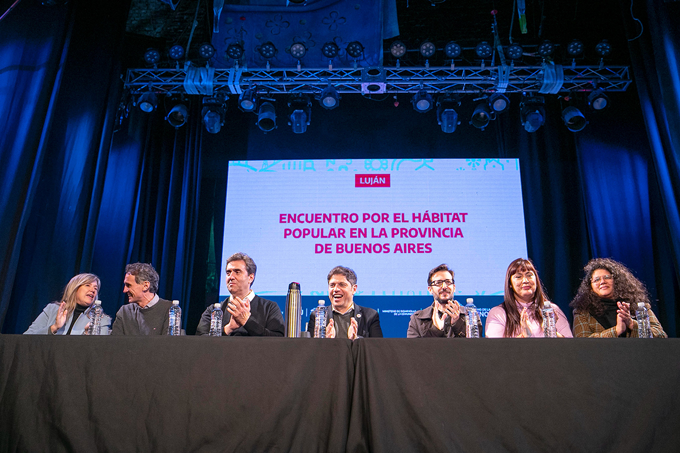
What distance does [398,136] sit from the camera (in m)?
5.05

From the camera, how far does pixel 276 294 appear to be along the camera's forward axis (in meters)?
4.45

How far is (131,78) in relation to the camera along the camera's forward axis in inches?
182

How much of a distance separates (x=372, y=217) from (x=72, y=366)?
341 centimetres

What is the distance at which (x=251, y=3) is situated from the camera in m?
4.39

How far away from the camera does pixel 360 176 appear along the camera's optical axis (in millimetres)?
4801

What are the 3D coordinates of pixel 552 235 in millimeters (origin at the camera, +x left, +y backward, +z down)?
(-2078, -4723, 86)

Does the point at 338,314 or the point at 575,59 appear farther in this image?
the point at 575,59

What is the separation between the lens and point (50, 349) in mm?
1507

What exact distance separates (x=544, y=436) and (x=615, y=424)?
8.3 inches

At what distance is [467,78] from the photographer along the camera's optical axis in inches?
175

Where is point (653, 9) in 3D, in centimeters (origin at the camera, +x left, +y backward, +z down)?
(-216, -333, -149)

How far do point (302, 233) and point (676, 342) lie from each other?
3.48 meters

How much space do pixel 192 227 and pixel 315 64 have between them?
2003mm

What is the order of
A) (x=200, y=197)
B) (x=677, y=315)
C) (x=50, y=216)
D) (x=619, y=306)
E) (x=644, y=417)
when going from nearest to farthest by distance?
(x=644, y=417) → (x=619, y=306) → (x=50, y=216) → (x=677, y=315) → (x=200, y=197)

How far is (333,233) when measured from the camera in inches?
182

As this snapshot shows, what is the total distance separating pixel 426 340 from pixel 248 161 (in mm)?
3756

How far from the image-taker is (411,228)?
4609 millimetres

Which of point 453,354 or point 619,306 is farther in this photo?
point 619,306

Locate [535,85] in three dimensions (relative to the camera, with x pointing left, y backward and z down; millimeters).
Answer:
(-1826, -4523, -1323)

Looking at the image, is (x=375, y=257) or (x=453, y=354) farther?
(x=375, y=257)

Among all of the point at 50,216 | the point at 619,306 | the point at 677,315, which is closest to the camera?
the point at 619,306

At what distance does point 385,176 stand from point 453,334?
2744mm
